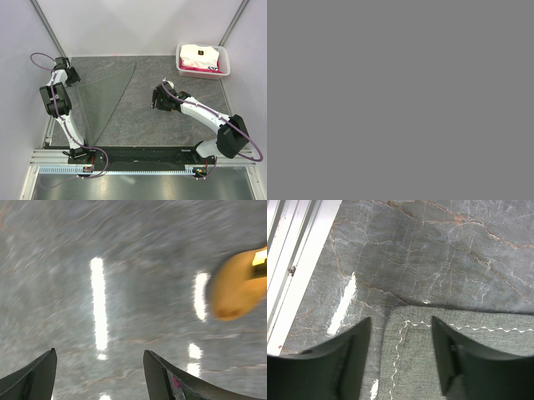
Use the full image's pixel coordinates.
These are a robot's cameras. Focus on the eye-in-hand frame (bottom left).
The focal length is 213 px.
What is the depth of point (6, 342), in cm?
30.0
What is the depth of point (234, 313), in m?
0.179
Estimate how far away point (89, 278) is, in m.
0.233
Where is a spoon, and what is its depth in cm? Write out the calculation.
Pixel: (237, 291)
Endpoints: (226, 261), (265, 293)
Apparent span = √((265 − 226)² + (293 − 261)²) = 50 px
Physical span ≈ 4.2 cm
Distance = focal length × physical span ÷ apparent span = 213 × 4.2 ÷ 50 = 17.9 cm
